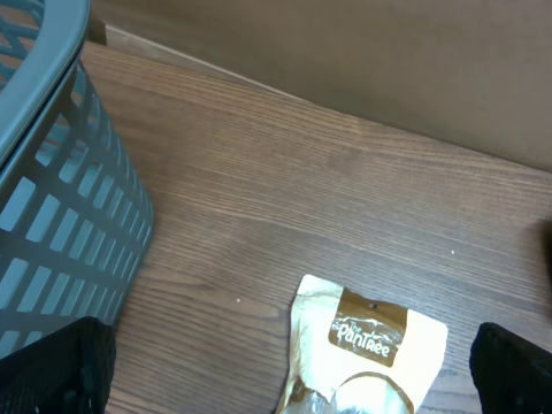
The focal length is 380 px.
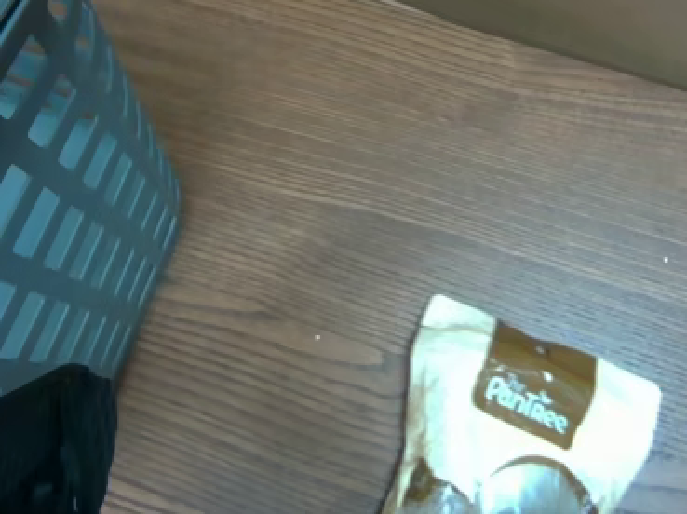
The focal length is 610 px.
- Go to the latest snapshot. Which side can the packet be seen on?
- right
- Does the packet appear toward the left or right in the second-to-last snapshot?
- right
